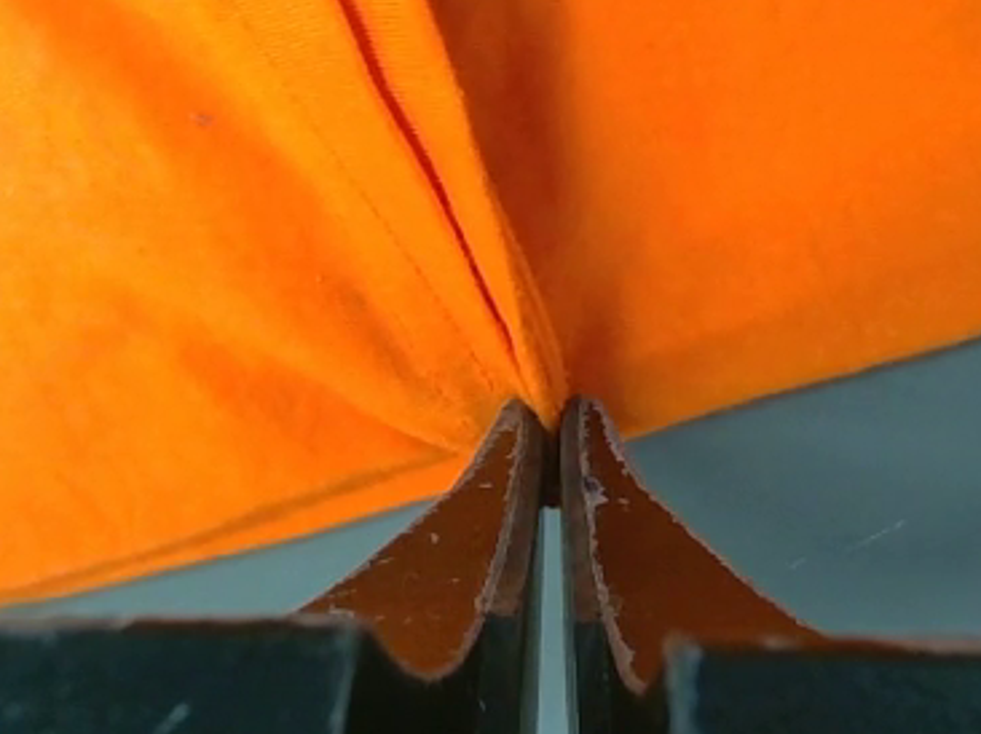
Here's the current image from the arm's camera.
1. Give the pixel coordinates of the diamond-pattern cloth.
not in the image
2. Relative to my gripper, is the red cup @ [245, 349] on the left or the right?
red cup not visible
3. Find the cloth and give the pixel.
[127, 36]
